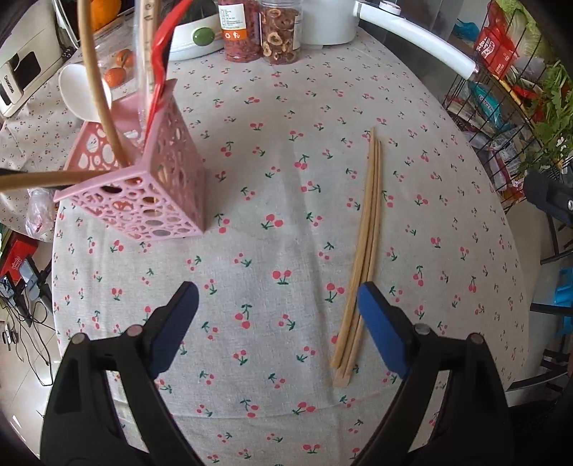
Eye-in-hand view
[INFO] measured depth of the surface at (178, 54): 245 mm
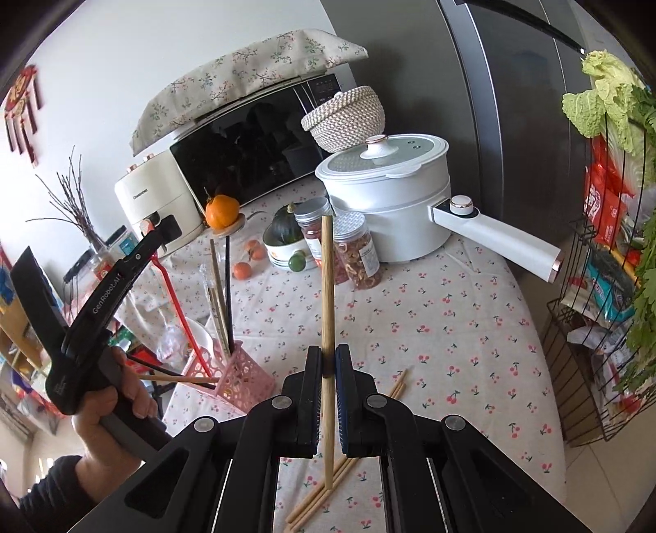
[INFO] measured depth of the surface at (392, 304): 378 mm
